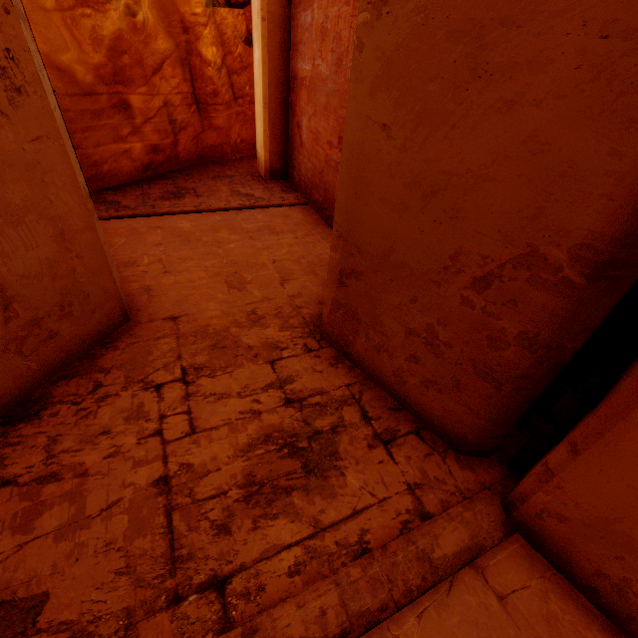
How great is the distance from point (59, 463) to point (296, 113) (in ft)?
26.4

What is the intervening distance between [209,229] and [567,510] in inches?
249

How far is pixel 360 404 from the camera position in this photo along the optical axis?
3.31 metres

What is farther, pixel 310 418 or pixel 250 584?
pixel 310 418

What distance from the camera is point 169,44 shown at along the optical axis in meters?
7.70

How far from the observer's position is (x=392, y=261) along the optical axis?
8.98ft

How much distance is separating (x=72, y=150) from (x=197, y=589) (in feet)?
12.2

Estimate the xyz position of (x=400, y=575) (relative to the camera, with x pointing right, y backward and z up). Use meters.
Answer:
(0.56, -2.18, -1.76)

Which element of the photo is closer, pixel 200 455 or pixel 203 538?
pixel 203 538

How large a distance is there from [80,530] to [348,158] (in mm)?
3486

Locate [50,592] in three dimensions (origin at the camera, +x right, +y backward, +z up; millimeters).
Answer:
(-1683, -1998, -1714)

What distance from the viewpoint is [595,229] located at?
1.64 metres

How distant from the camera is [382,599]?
2076mm

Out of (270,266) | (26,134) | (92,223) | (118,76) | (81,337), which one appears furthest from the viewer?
(118,76)

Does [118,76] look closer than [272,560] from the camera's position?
No

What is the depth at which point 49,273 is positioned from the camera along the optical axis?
2928 millimetres

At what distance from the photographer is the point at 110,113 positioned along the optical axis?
6.93 metres

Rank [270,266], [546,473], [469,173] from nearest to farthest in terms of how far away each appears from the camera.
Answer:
[469,173] < [546,473] < [270,266]

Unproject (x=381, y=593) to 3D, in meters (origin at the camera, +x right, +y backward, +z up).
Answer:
(0.41, -2.10, -1.81)

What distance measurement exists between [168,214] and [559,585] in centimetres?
759

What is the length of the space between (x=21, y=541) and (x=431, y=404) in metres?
3.27

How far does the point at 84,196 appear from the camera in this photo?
3.04 m

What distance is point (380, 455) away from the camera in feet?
9.48
